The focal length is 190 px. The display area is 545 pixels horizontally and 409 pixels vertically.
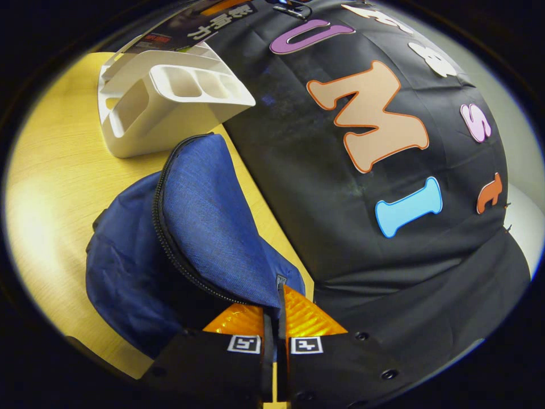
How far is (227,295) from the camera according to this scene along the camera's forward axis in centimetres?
9.2

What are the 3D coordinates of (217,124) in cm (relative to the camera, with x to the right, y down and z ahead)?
(-11.1, -18.4, 32.1)

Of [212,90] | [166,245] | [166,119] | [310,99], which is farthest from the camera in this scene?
[310,99]

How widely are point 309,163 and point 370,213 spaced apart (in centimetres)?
28.7

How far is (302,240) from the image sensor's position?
2.192 ft

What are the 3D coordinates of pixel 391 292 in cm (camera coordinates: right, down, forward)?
(53.2, 44.5, 59.2)

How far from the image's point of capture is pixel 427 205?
0.476 m

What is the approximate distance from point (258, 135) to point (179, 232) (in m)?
0.567

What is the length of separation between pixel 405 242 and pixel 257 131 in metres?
0.719

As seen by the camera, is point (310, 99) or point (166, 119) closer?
point (166, 119)

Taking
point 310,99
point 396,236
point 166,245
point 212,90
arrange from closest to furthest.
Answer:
1. point 166,245
2. point 212,90
3. point 310,99
4. point 396,236

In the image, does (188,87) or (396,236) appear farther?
(396,236)

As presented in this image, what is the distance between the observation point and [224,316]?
84 millimetres

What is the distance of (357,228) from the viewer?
0.589 m

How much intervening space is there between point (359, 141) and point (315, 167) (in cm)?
17.2

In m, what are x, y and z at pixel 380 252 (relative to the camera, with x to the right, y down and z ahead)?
(0.418, 0.209, 0.588)

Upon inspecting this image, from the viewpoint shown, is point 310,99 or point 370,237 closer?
point 310,99

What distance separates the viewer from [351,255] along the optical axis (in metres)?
0.628

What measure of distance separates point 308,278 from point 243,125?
2.334 feet

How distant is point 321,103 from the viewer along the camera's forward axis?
46.4 centimetres

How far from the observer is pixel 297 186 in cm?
60.4

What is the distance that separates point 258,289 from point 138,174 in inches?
10.11

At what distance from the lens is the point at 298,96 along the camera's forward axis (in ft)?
1.572
